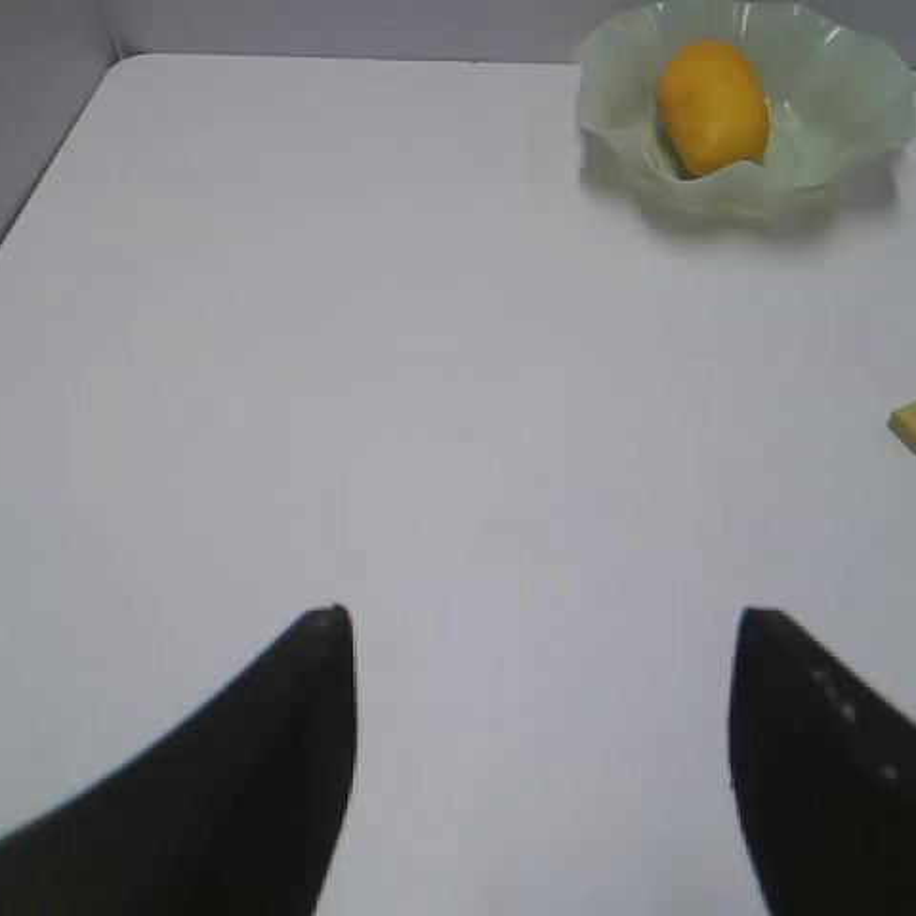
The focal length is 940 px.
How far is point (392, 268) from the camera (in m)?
0.532
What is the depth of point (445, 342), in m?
0.493
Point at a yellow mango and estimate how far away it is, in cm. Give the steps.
Location: (707, 94)
Edges: (663, 120), (762, 91)
Span in the image = √((762 − 663)² + (120 − 91)²) = 103 px
Physical span ≈ 6.1 cm
Depth = focal length × physical span ÷ span in the image = 940 × 6.1 ÷ 103 = 55.7 cm
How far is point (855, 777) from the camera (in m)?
0.081
